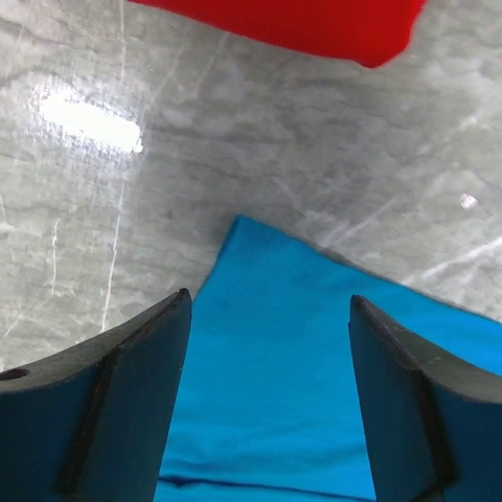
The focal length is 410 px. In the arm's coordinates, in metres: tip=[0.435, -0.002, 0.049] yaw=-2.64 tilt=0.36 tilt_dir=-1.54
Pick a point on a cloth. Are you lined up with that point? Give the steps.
Cloth: at (267, 417)
Where the gripper would land: (258, 251)
Gap right in the image: about 0.002 m
Gap up in the image: about -0.121 m
Image right, in the arm's axes = (cos(yaw), sin(yaw)) = (cos(-2.64), sin(-2.64)) = (-0.877, -0.481)
Image up, in the arm's axes = (-sin(yaw), cos(yaw)) = (0.481, -0.877)
Move = gap right * image right + gap up * image up = 0.002 * (-0.877, -0.481) + (-0.121) * (0.481, -0.877) = (-0.060, 0.105) m
Target = tip + move = (0.435, -0.002) + (-0.060, 0.105) = (0.375, 0.103) m
Length of the move = sqrt((-0.060)^2 + 0.105^2) = 0.121 m
Lined up (within 0.02 m)? 0.121 >= 0.02, so no
